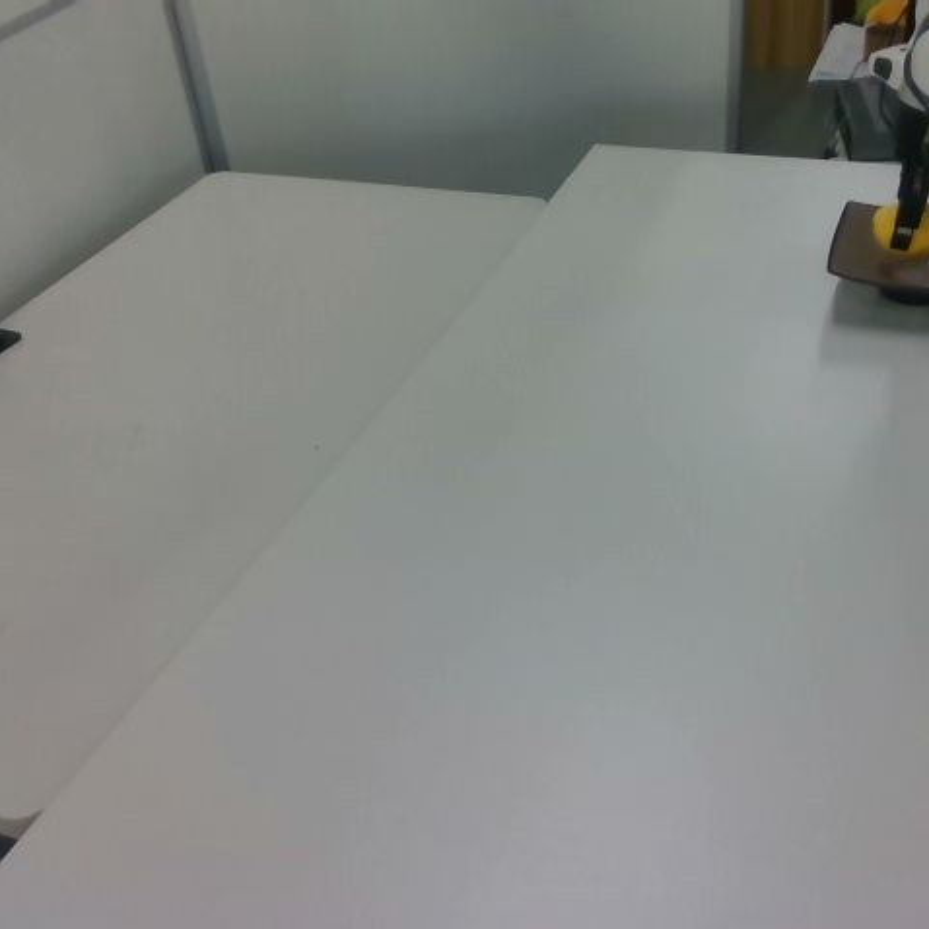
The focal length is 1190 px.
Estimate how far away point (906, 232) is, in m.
1.404
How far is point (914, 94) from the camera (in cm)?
129.7
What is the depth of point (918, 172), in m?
1.353
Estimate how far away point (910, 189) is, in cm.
134.0
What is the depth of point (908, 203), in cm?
135.5
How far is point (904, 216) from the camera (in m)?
1.378
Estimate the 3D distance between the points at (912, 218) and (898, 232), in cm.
3.3
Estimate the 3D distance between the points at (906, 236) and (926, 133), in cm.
13.0
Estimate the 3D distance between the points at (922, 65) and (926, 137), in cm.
17.6
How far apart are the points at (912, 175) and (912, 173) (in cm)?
0.2
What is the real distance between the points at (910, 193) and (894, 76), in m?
0.129
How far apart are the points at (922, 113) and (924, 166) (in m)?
0.058
